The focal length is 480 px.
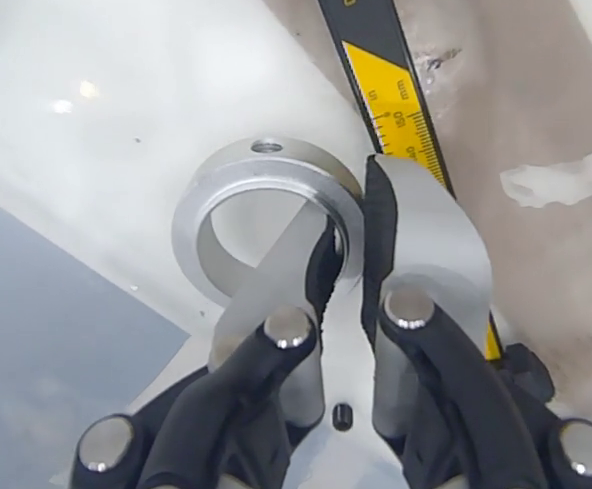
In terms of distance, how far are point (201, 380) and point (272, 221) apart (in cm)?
6.4

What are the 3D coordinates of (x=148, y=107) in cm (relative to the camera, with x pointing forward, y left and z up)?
(12.7, 3.8, 3.6)

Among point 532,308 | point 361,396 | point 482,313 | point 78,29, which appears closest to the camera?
point 482,313

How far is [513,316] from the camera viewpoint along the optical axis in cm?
15.0

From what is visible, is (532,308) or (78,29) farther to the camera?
(532,308)

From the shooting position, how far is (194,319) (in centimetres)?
16.4

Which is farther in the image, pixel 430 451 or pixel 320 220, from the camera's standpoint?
pixel 320 220

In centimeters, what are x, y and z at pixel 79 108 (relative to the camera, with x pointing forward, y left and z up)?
(13.0, 5.7, 3.6)

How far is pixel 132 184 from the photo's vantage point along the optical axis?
0.460 ft

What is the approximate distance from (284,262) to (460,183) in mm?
56

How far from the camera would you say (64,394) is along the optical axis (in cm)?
19.4

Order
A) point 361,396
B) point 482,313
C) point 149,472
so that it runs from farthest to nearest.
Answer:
point 361,396
point 482,313
point 149,472

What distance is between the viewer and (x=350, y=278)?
129 millimetres

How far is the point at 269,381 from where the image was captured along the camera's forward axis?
8.2 cm

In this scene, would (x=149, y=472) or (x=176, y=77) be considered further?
(x=176, y=77)

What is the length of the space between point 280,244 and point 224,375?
3.5 cm

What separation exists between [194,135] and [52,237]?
2.28 inches

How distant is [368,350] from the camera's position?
16.6cm

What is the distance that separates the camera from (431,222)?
0.10m

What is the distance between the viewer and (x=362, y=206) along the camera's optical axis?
116mm

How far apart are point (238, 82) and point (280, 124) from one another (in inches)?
0.59

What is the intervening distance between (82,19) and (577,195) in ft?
0.45

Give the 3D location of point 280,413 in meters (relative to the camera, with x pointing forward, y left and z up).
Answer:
(0.089, 0.002, -0.030)
